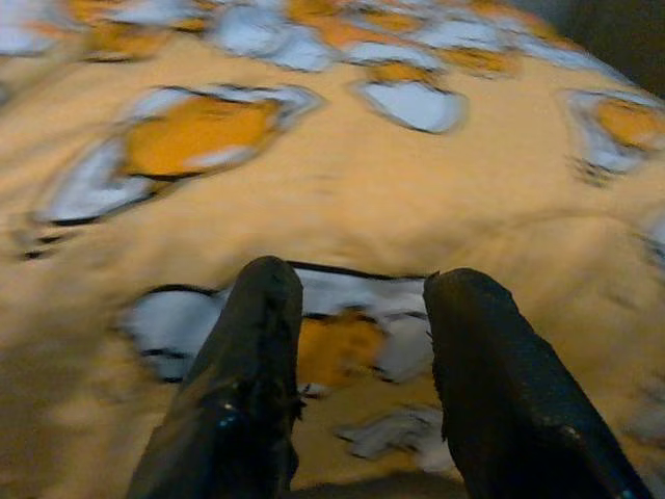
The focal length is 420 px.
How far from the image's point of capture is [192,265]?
354 mm

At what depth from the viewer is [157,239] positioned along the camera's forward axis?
0.35 metres

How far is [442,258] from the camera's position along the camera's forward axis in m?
0.41

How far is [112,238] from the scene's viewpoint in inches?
13.32

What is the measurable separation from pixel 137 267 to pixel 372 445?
41.2 cm

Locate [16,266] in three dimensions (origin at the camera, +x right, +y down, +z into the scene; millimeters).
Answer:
(-241, 16, 320)

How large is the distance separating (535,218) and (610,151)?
0.589ft

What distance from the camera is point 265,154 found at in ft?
1.33

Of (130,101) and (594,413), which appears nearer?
(594,413)

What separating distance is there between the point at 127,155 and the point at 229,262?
134 millimetres

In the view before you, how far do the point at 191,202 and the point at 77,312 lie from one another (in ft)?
0.41

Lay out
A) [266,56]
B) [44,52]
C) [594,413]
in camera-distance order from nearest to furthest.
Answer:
[594,413] → [44,52] → [266,56]

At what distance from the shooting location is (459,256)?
412 millimetres

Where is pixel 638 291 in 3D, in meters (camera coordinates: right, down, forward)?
(0.340, 0.051, 0.467)

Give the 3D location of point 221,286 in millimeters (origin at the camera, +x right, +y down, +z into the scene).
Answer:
(-96, 35, 364)

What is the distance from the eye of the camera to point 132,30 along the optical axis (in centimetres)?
51.5

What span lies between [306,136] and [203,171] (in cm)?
11.8

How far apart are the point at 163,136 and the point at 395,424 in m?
0.46

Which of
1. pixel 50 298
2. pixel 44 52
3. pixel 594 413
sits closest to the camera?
pixel 594 413

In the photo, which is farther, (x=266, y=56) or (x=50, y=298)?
(x=266, y=56)

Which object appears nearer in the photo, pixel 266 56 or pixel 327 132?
pixel 327 132

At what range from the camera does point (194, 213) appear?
359 millimetres

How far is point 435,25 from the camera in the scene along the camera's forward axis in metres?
0.81
